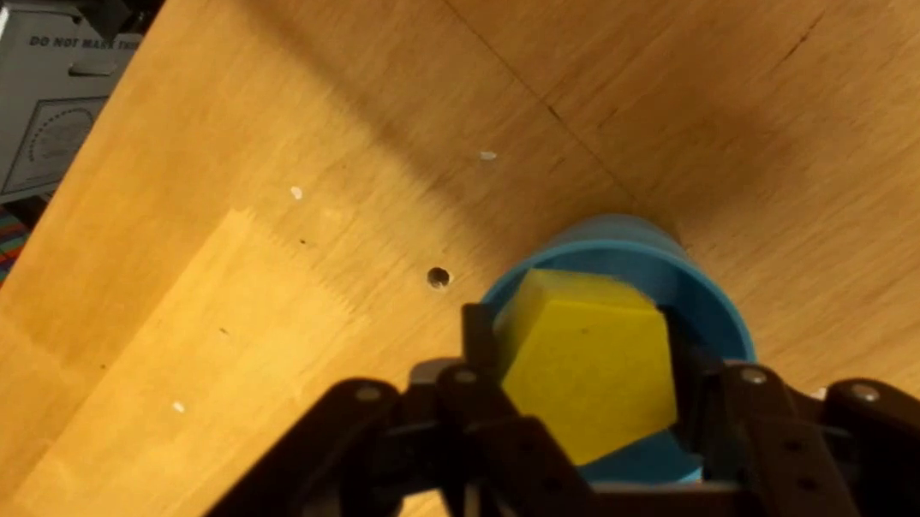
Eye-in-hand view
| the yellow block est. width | 4 centimeters |
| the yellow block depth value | 14 centimeters |
